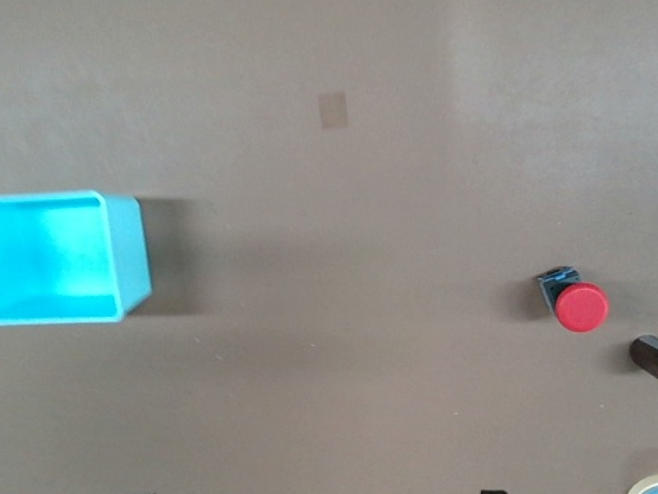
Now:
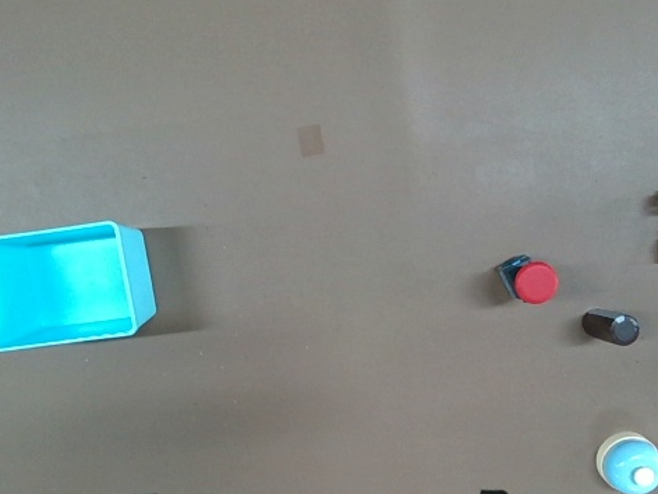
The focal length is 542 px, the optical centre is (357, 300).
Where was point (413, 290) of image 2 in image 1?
[437, 294]
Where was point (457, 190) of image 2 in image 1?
[501, 183]
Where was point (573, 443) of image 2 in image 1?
[602, 480]
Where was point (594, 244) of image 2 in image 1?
[657, 261]
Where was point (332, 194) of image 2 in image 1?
[353, 176]
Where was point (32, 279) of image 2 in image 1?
[20, 244]
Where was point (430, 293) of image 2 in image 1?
[456, 299]
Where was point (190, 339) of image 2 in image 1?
[185, 324]
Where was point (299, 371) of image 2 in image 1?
[301, 370]
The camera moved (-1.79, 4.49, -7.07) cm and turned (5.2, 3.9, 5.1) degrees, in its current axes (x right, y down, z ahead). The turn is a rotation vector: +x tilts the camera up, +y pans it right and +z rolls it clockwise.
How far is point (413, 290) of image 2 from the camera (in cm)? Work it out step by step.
In image 1: (437, 294)
Lens distortion: small
Corrected for the turn = (437, 294) rotated by (-5.2, -3.9, -5.1) degrees = (401, 338)
Parallax in y = 338 − 290 = 48 px
Pixels from centre = 338 − 300 = 38 px
Depth = (focal length × move down − pixels from centre × move ahead) / parallax = (542 × 4.49 − 38 × (-7.07)) / 48 = (2433.58 − (-268.66)) / 48 = 2702.24 / 48 = 56.3 cm
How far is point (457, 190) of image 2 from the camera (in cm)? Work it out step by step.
In image 1: (501, 183)
Lens distortion: small
Corrected for the turn = (501, 183) rotated by (-5.2, -3.9, -5.1) degrees = (452, 225)
Parallax in y = 225 − 190 = 35 px
Pixels from centre = 225 − 300 = -75 px
Depth = (focal length × move down − pixels from centre × move ahead) / parallax = (542 × 4.49 − (-75) × (-7.07)) / 35 = (2433.58 − 530.25) / 35 = 1903.33 / 35 = 54.4 cm
